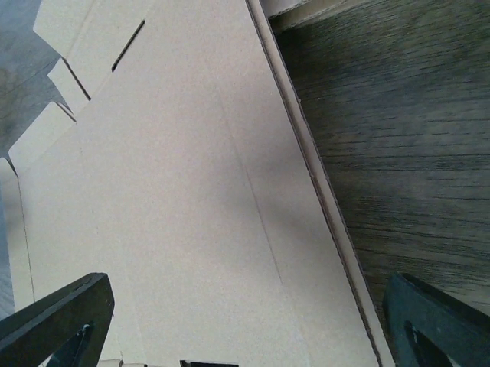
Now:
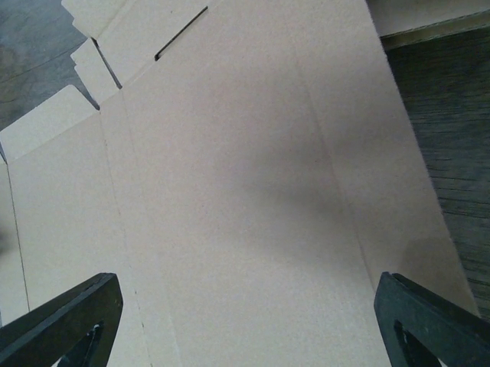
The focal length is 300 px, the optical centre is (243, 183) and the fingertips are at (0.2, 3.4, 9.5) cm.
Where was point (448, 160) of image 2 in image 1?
[393, 118]
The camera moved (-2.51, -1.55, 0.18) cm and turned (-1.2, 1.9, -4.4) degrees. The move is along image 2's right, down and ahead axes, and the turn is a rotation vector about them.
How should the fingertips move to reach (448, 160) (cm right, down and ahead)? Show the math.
Match in image 1: (393, 118)
Lens distortion: small
Corrected for the turn = (393, 118) rotated by (1.2, -1.9, 4.4) degrees = (386, 124)
Parallax in x = 386 - 448 = -62 px
Pixels from centre = 386 - 243 = 143 px
Depth = (focal length × move right - pixels from centre × move ahead) / parallax = (300 × (-2.51) - 143 × 0.18) / (-62) = (-753 - 25.74) / (-62) = -778.74 / (-62) = 12.6 cm
Right of the camera = (x - centre x) × depth / focal length = (448 - 243) × 12.6 / 300 = 8.6 cm
Down from the camera = (y - centre y) × depth / focal length = (160 - 183) × 12.6 / 300 = -1.0 cm
From the fingertips = (right, down, depth) - fingertips = (8.6, -1.0, 12.6) - (0.2, 3.4, 9.5) = (8.4, -4.4, 3.1) cm
Between the fingers? no
